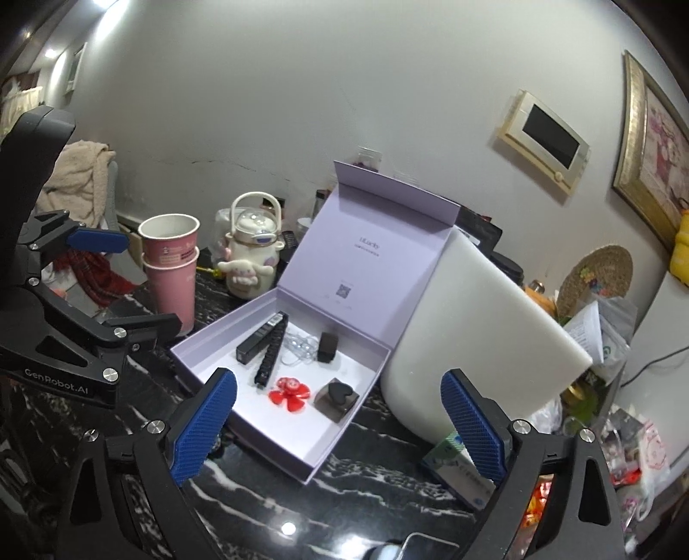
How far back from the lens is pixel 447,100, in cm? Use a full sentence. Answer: Pixel 447,100 has a depth from the camera of 44.0cm.
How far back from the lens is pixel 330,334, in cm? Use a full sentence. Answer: Pixel 330,334 has a depth from the camera of 40.8cm.
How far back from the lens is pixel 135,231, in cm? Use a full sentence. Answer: Pixel 135,231 has a depth from the camera of 85.6cm.
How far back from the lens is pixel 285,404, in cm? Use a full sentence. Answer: Pixel 285,404 has a depth from the camera of 32.7cm.
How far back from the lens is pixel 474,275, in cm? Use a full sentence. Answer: Pixel 474,275 has a depth from the camera of 27.0cm.
